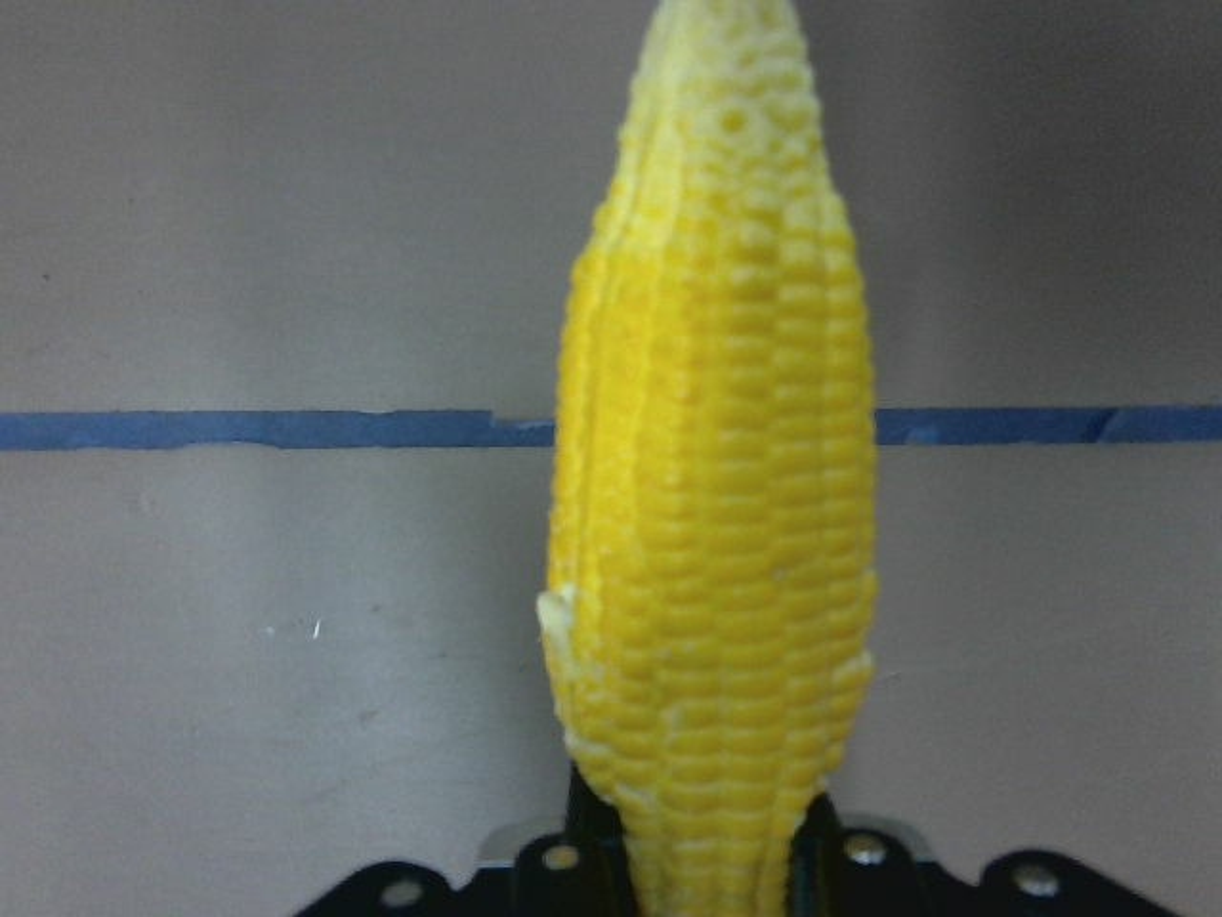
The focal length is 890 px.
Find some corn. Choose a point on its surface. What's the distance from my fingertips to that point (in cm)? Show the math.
Where the fingertips would meet: pixel (684, 779), depth ≈ 16.0 cm
Corn: pixel (707, 602), depth ≈ 11.6 cm
Forward = object depth − fingertip depth = 11.6 − 16.0 = -4.4 cm
Right of the fingertips ≈ -0.1 cm
Down from the fingertips ≈ -3.9 cm
Total distance = √(forward² + right² + down²) = √((-4.4)² + (-0.1)² + (-3.9)²) = 5.9 cm
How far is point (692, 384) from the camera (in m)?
0.11
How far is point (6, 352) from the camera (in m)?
0.23
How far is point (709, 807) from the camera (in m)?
0.12
